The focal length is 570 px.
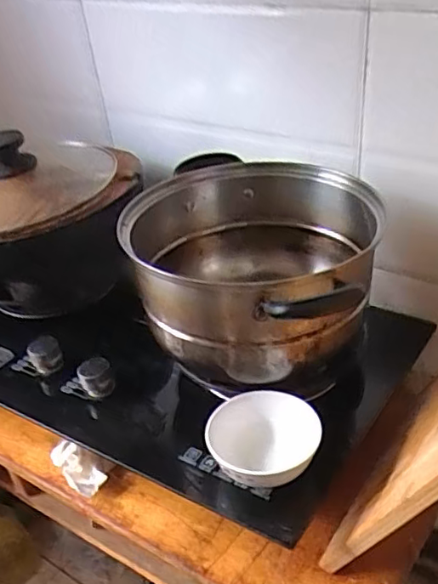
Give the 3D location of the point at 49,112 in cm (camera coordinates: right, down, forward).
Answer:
(-27.3, -27.9, 103.2)

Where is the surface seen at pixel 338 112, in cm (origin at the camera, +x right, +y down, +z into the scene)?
(16.8, -23.8, 85.1)

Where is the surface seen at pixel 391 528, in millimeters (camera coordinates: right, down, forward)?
(152, 207, 467)

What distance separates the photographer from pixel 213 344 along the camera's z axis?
1.822ft

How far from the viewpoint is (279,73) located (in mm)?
869

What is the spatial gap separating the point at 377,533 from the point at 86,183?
1.906 feet

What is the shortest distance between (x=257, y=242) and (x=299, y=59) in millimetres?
248

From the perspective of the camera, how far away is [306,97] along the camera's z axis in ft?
2.85

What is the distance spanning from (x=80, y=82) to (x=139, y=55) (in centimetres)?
13.4

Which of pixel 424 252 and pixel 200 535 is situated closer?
pixel 200 535

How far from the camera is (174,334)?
57.8cm

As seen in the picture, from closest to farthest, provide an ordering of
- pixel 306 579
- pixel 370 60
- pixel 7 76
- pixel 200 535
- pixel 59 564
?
pixel 306 579 → pixel 200 535 → pixel 370 60 → pixel 7 76 → pixel 59 564

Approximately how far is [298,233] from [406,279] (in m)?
0.16

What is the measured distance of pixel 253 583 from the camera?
1.839ft

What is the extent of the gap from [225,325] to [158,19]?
2.016 ft

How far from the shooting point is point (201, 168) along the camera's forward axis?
28.36 inches

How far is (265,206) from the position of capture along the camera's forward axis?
2.385 feet

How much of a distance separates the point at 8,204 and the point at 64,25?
278 mm

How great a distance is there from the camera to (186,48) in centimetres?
97.2

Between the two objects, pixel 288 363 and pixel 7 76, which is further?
pixel 7 76

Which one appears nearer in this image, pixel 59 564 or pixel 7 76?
pixel 7 76

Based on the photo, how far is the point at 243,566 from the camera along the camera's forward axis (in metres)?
0.58

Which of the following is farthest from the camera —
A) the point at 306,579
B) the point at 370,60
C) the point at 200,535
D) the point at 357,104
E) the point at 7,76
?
the point at 7,76
